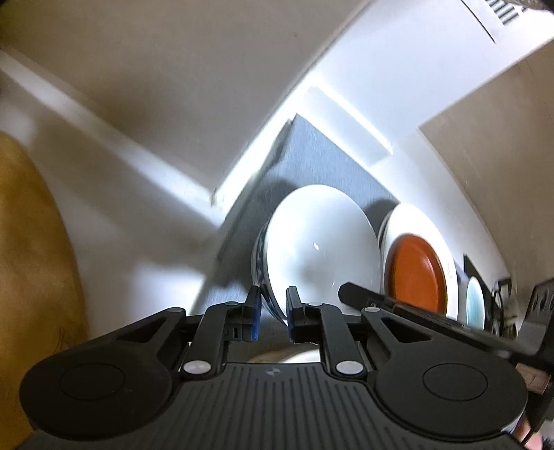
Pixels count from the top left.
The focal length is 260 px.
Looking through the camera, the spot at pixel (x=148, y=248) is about 172 mm away.
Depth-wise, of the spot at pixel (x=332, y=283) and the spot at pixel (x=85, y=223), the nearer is the spot at pixel (x=85, y=223).
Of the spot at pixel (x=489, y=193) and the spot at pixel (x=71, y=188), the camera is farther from the spot at pixel (x=489, y=193).
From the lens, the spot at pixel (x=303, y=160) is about 266 mm away.
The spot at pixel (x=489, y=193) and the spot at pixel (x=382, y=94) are 390 mm apart.
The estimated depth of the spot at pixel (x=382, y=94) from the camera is 258 mm.
